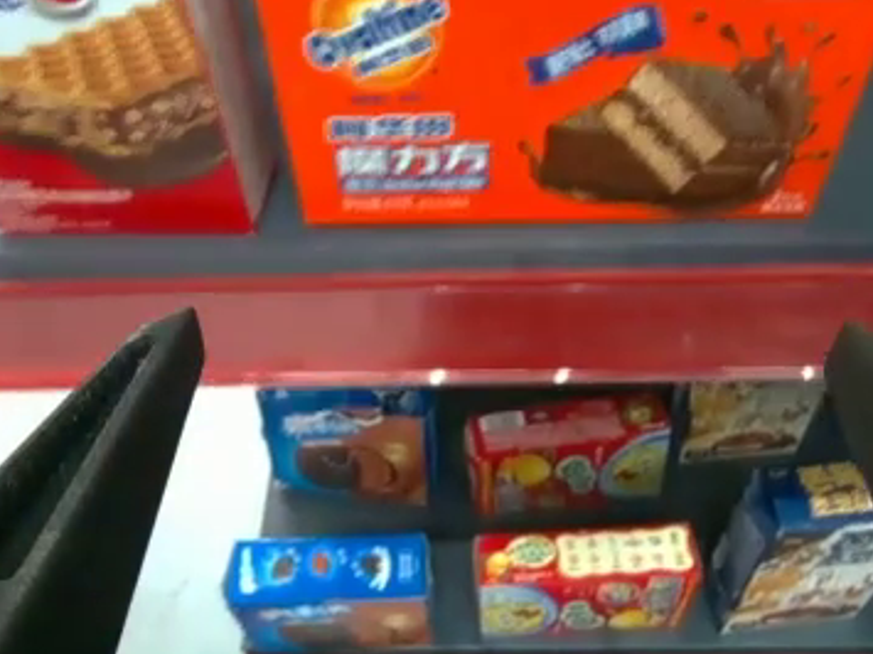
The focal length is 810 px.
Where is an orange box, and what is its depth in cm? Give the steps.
Position in the image: (539, 77)
Edge pixels: (276, 81), (864, 81)
Apparent span = 864 - 276 = 588 px
Real span ~ 16.1 cm
Depth = focal length * real span / apparent span = 810 * 16.1 / 588 = 22.2 cm
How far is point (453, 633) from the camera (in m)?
0.56
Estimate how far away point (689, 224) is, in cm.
25.9
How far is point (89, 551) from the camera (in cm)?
8.9
